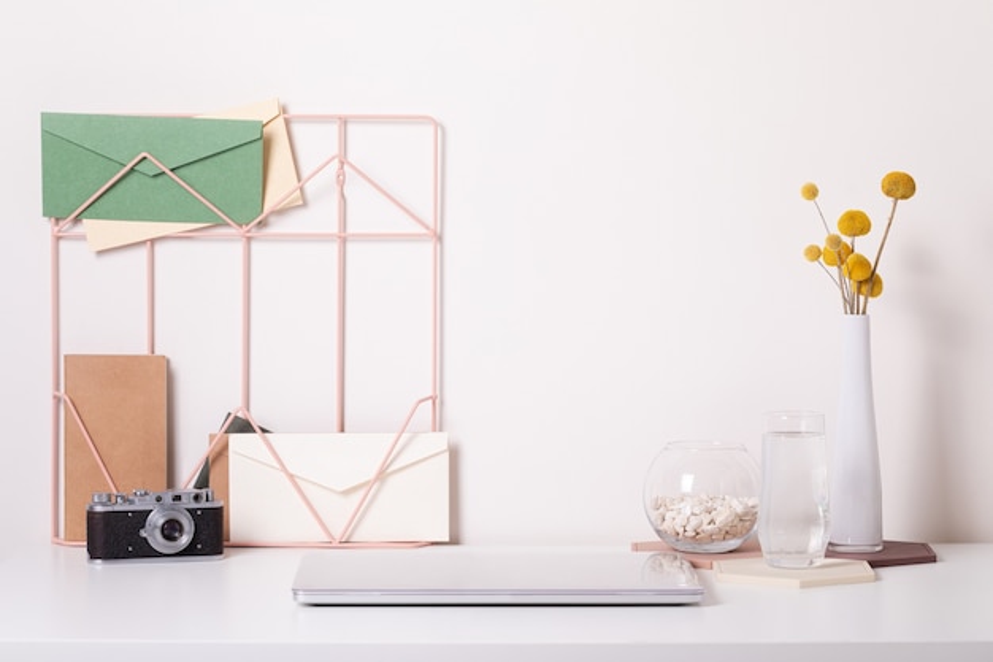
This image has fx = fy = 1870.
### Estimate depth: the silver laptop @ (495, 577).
160.0 cm

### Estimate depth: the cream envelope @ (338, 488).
181.5 cm

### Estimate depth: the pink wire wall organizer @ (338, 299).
184.5 cm

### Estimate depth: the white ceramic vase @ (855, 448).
176.1 cm

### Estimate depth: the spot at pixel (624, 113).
184.8 cm

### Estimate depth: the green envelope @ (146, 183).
184.1 cm

